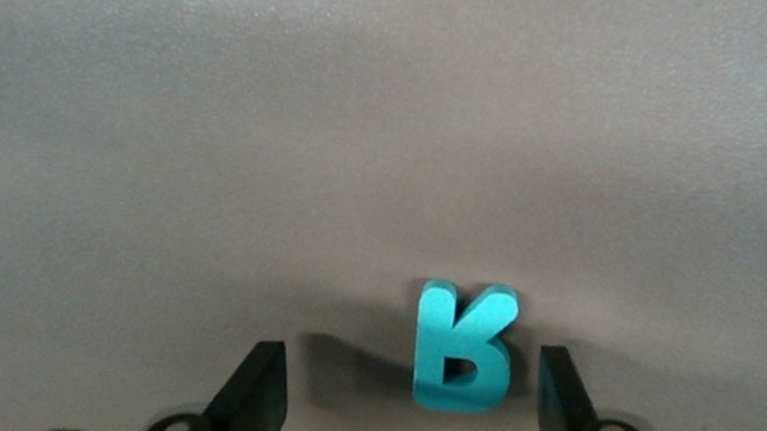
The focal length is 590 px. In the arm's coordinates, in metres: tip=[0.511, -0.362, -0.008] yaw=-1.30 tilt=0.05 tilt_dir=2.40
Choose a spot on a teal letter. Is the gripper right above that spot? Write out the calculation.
Teal letter: at (464, 346)
Spot straight below the gripper: (412, 386)
Offset right in the picture ≈ 0.015 m
Offset up in the picture ≈ 0.017 m
Picture right, in the arm's axes = (cos(yaw), sin(yaw)) = (cos(-1.30), sin(-1.30)) = (0.267, -0.964)
Picture up, in the arm's axes = (-sin(yaw), cos(yaw)) = (0.964, 0.267)
Move = offset right · picture right + offset up · picture up = 0.015 · (0.267, -0.964) + 0.017 · (0.964, 0.267) = (0.020, -0.010) m
New position = tip + move = (0.511, -0.362) + (0.020, -0.010) = (0.531, -0.372) m
Length of the move = √(0.020² + (-0.010)²) = 0.022 m
Lined up (within 0.02 m)? 0.022 ≥ 0.02, so no
